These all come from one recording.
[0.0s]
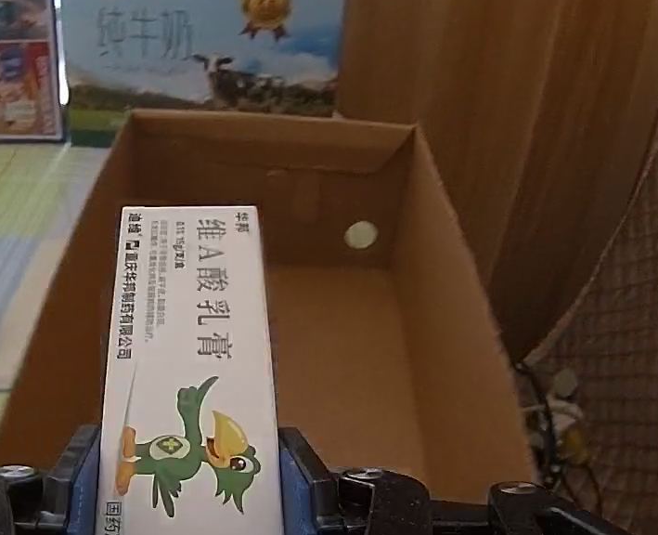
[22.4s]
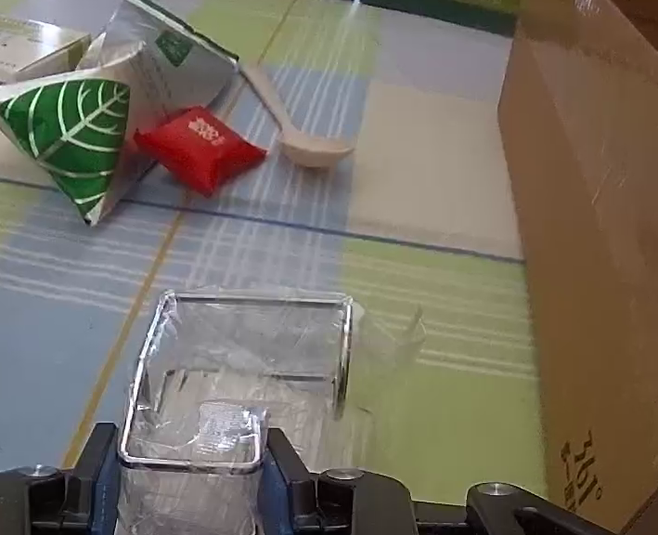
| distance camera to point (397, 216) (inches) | 13 |
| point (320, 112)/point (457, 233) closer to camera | point (457, 233) |
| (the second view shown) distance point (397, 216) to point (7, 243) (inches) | 7 |
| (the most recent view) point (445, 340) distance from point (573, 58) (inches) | 5 |
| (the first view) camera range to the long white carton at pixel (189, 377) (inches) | 5 |
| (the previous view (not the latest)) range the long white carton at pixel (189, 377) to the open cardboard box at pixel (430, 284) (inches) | 13 |
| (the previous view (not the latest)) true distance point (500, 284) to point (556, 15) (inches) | 16 |
